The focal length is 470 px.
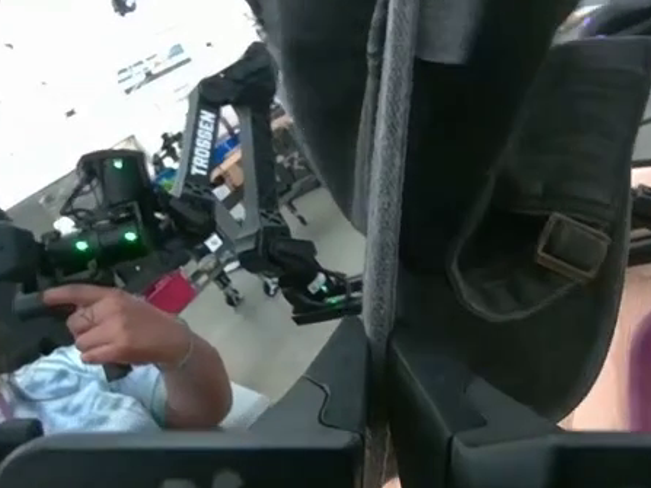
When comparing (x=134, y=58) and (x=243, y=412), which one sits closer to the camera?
(x=243, y=412)

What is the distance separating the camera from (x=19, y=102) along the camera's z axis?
4.059 meters

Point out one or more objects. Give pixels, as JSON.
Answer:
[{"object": "person", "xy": [80, 351]}]

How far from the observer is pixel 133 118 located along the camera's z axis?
4573mm

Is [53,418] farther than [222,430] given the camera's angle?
No

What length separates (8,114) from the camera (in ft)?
13.133

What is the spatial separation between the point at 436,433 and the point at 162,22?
5.493 meters

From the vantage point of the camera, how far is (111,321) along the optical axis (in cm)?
56.3

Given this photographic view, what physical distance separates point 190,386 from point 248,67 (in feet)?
1.638

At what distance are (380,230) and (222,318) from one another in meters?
3.860

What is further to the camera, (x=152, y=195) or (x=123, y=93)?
(x=123, y=93)

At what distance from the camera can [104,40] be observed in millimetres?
4504

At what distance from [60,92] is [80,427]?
4.403 metres

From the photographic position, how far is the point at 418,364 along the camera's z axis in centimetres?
7.9

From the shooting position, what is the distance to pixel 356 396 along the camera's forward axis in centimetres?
6.8

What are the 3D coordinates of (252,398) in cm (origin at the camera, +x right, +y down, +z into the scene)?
(-13.4, 28.4, 86.4)

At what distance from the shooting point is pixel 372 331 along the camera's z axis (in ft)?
0.307

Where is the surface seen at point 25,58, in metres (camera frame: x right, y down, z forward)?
(-2.611, -1.608, 4.122)
